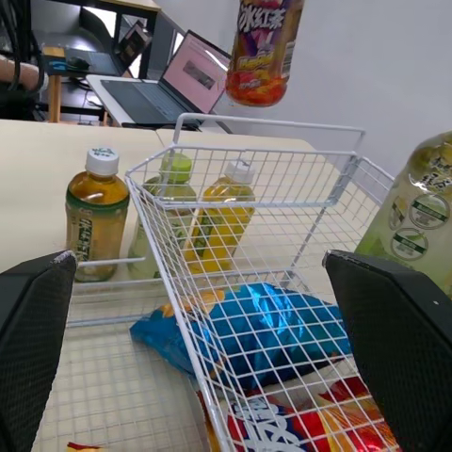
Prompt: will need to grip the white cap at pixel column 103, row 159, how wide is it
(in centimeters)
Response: 2.7cm

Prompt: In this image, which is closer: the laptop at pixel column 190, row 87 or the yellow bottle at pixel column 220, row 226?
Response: the yellow bottle

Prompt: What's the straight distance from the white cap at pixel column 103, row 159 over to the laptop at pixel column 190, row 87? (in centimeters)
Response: 92.8cm

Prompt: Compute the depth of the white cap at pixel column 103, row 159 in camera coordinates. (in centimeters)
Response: 32.3cm

